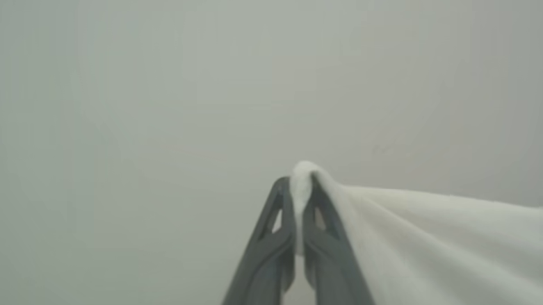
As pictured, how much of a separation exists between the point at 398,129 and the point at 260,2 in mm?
254

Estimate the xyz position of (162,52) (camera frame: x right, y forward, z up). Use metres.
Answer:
(-0.133, 0.442, 0.124)

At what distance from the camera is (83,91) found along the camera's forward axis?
1.459 feet

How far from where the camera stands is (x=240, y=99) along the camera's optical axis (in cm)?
45.0

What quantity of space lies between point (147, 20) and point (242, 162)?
8.24 inches

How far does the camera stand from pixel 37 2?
0.430m

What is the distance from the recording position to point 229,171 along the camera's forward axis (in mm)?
468

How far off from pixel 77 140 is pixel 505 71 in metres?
0.594

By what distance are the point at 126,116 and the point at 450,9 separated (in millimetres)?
458

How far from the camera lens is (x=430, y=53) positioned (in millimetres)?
466

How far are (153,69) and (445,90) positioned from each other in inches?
15.67

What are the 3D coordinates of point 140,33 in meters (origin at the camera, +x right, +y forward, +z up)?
(-0.159, 0.439, 0.146)

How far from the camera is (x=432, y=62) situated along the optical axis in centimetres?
46.8

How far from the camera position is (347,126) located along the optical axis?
1.540ft

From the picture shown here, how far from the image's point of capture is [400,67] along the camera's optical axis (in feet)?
1.524

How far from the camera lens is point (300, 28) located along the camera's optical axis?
44.4 cm

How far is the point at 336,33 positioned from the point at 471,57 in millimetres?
204

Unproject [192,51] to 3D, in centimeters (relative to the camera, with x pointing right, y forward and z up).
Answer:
(-9.6, 44.2, 12.5)
